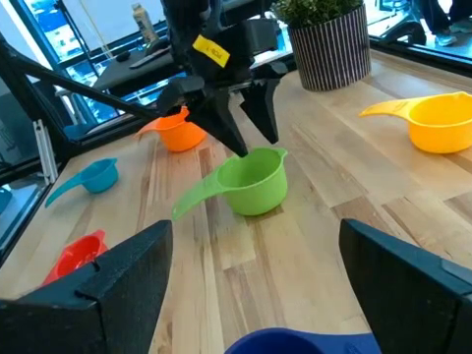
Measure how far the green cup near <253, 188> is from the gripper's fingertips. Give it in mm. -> 220 millimeters
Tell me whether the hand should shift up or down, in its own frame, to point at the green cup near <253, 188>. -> down
